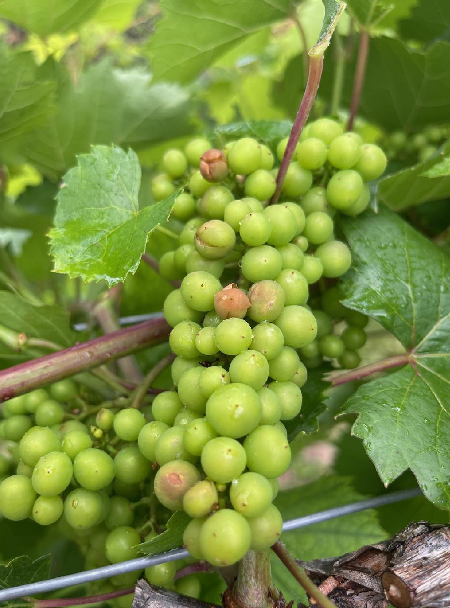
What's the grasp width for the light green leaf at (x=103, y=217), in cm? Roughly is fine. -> 4 centimetres
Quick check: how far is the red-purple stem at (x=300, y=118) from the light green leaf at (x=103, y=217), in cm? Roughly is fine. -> 6 centimetres
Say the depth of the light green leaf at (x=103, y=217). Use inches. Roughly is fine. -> 8 inches
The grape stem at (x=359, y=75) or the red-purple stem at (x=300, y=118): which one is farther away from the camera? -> the grape stem
